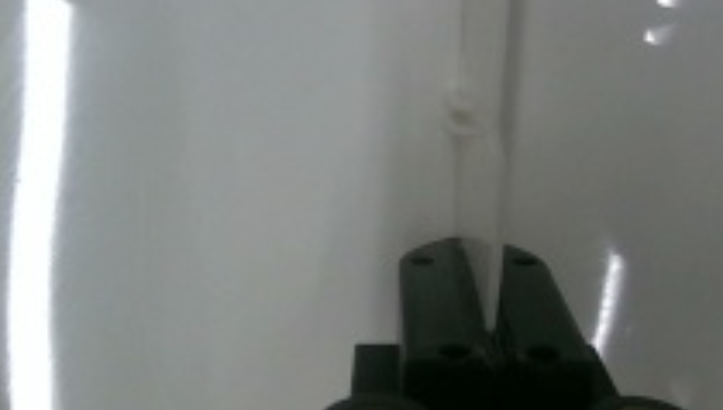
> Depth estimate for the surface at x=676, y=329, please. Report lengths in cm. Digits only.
17.4
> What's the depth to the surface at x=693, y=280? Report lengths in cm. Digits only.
17.2
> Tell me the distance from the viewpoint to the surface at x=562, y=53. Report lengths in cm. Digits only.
16.3
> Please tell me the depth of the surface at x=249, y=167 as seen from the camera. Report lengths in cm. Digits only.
17.0
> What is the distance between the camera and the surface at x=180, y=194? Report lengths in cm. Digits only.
17.3
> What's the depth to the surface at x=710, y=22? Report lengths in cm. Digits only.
16.0
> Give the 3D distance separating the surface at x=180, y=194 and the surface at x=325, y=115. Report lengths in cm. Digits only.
3.8
